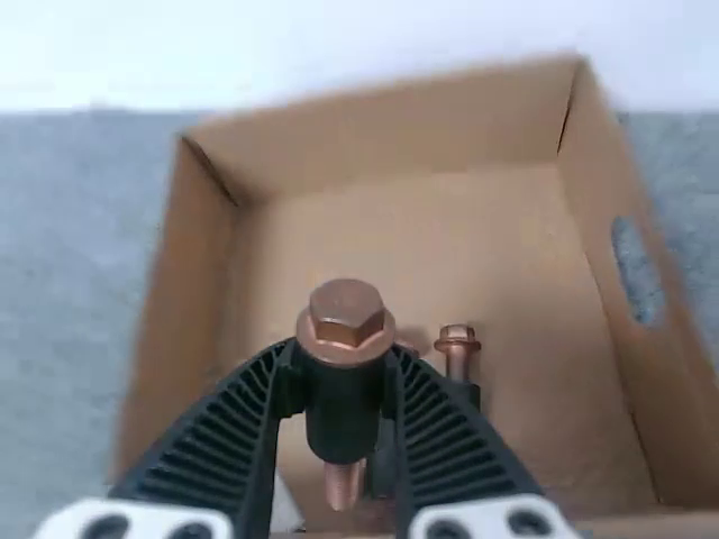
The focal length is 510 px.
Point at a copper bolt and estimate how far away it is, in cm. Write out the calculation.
Location: (457, 343)
Edge pixels: (448, 324), (469, 373)
Apparent span = sqrt((469 - 448)^2 + (373 - 324)^2) = 53 px
True span ≈ 2.4 cm
Distance = focal length * true span / apparent span = 510 * 2.4 / 53 = 23.1 cm
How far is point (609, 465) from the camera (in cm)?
20.9
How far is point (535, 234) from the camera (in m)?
0.267
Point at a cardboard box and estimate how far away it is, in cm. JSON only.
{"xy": [467, 191], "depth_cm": 28.6}
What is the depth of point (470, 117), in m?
0.252
